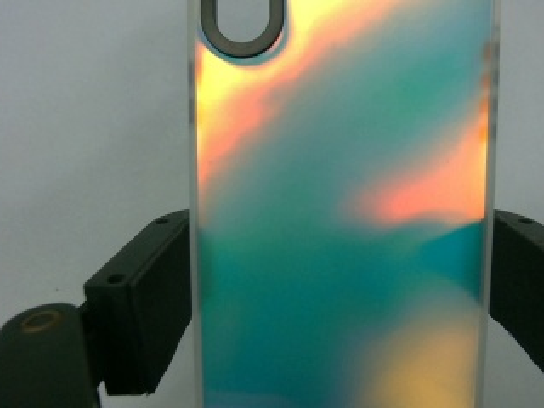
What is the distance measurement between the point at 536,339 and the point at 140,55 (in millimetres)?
163

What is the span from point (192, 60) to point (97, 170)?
0.09 metres

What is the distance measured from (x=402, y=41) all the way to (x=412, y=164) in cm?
2.5

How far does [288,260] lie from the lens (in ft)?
0.26

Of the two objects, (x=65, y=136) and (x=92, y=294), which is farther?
(x=65, y=136)

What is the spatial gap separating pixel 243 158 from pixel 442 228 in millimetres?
44

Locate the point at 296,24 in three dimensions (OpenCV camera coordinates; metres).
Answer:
(0.005, -0.036, 0.073)

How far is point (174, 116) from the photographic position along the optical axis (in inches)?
5.87

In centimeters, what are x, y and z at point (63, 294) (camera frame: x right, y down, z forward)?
(-7.6, 3.3, 14.2)

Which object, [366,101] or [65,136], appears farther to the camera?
[65,136]

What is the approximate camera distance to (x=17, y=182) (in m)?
0.15

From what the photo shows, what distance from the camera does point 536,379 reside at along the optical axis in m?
0.12

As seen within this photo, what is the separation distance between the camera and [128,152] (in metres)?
0.15

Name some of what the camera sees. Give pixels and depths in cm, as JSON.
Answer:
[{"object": "iridescent phone case", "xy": [342, 211], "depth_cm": 7.6}]

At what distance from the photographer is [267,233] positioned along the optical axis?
7.8cm

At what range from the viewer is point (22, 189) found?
0.491 feet

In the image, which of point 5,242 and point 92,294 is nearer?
point 92,294

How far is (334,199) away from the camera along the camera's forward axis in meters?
0.08
